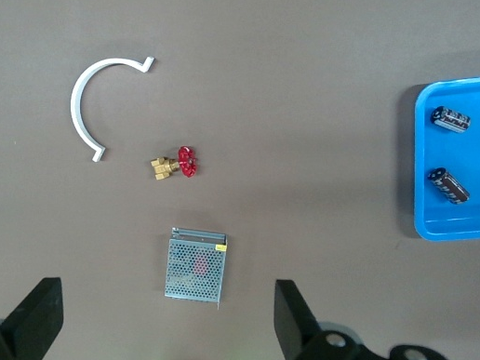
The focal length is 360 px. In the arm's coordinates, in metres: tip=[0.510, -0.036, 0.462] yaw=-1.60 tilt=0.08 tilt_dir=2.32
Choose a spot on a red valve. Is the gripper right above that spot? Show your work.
Red valve: at (186, 158)
Going straight down, the gripper lands at: (200, 159)
Offset right in the picture: about -0.020 m
Offset up in the picture: about 0.008 m
Picture right, in the arm's axes = (cos(yaw), sin(yaw)) = (cos(-1.60), sin(-1.60)) = (-0.029, -1.000)
Picture up, in the arm's axes = (-sin(yaw), cos(yaw)) = (1.000, -0.029)
Move = offset right * picture right + offset up * picture up = -0.020 * (-0.029, -1.000) + 0.008 * (1.000, -0.029) = (0.009, 0.020) m
New position = tip + move = (0.510, -0.036) + (0.009, 0.020) = (0.519, -0.016) m
Length of the move = sqrt(0.009^2 + 0.020^2) = 0.022 m
Lined up (within 0.02 m)? 0.022 >= 0.02, so no
